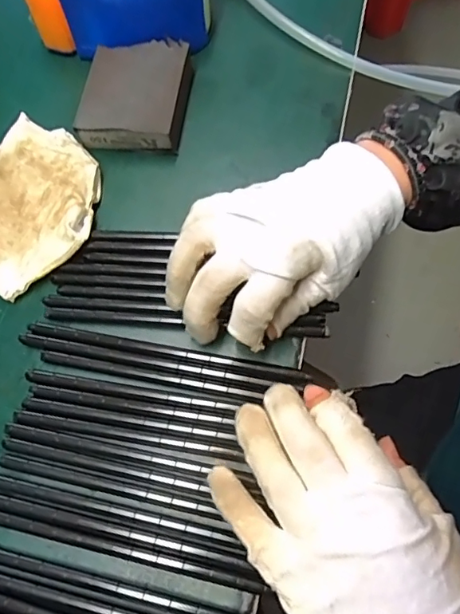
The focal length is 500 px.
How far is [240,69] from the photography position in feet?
1.230

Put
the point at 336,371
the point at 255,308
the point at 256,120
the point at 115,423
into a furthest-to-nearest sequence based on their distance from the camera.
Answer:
the point at 336,371 → the point at 256,120 → the point at 115,423 → the point at 255,308

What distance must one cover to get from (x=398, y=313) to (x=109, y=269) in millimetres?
906

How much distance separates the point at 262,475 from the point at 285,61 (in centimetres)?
30.0

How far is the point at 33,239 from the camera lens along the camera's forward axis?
1.058ft

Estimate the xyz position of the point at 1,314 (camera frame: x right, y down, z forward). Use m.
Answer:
(-0.145, 0.004, 0.314)

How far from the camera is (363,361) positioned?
1117mm

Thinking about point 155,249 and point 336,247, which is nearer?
point 336,247

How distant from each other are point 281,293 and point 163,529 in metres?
0.138

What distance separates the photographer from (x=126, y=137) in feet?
1.102

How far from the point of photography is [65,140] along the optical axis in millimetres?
345

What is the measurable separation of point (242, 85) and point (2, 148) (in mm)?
182

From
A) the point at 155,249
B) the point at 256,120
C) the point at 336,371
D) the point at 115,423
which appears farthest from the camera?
the point at 336,371

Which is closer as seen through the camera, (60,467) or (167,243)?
(60,467)

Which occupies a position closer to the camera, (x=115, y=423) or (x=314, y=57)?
(x=115, y=423)

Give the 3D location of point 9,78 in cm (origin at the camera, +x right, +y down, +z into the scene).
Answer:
(-17.8, -18.5, 38.9)

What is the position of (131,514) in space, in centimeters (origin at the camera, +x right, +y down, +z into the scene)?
(-5.3, 10.9, 26.7)

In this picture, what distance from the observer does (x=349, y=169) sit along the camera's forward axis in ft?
0.924

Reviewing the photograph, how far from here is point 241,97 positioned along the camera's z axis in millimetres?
367

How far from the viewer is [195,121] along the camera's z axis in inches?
14.11

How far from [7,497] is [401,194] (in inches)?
10.66

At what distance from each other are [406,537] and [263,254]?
141 mm

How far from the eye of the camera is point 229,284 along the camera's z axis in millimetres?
261
